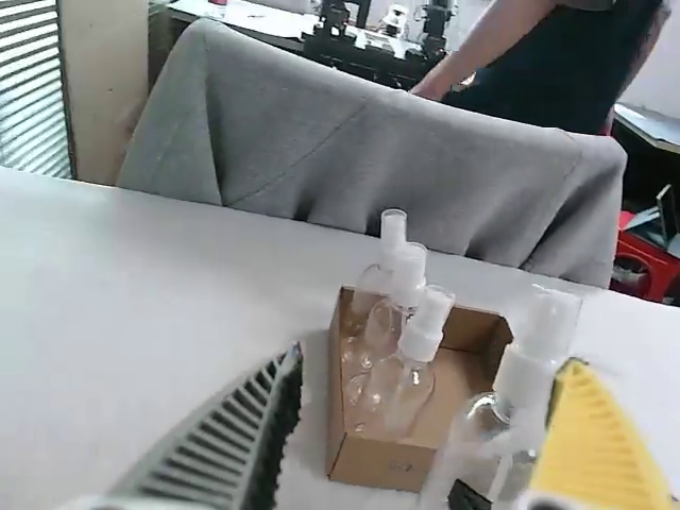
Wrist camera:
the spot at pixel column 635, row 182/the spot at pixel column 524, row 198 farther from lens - The spot at pixel column 635, row 182.
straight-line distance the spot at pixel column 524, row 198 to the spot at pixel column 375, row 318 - 27.5 centimetres.
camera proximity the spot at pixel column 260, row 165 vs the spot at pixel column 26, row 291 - The spot at pixel column 26, row 291.
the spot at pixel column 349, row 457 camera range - 31.0 centimetres.
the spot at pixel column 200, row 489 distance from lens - 7.9 centimetres.
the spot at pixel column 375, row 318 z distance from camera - 35.8 centimetres.
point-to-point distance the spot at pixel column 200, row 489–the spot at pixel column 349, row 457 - 25.0 centimetres.
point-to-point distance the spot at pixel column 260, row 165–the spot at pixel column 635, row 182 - 181.6 centimetres.
